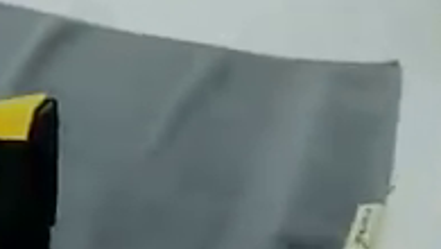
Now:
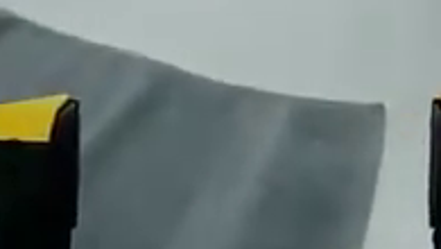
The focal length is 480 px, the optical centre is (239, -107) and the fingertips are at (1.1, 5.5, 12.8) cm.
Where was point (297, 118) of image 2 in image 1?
[334, 77]
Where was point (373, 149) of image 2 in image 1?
[394, 92]
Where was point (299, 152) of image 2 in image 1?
[339, 101]
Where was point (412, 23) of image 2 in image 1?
[413, 2]
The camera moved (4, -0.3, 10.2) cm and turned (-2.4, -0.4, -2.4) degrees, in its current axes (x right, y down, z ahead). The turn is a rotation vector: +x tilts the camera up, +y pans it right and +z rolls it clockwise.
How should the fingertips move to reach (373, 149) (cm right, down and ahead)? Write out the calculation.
Same point in image 1: (394, 92)
Lens distortion: too large to triangulate
Depth ≈ 24.9 cm
Right of the camera ≈ 8.0 cm
Down from the camera ≈ 15.3 cm
Offset = (right, down, depth) - fingertips = (8.0, 15.3, 24.9) - (1.1, 5.5, 12.8) = (6.9, 9.8, 12.1) cm
Would the fingertips close on that exact spot? no
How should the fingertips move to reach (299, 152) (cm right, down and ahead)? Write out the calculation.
Same point in image 1: (339, 101)
Lens distortion: too large to triangulate
Depth ≈ 25.8 cm
Right of the camera ≈ 3.6 cm
Down from the camera ≈ 15.7 cm
Offset = (right, down, depth) - fingertips = (3.6, 15.7, 25.8) - (1.1, 5.5, 12.8) = (2.5, 10.2, 13.0) cm
Would the fingertips close on that exact spot? no
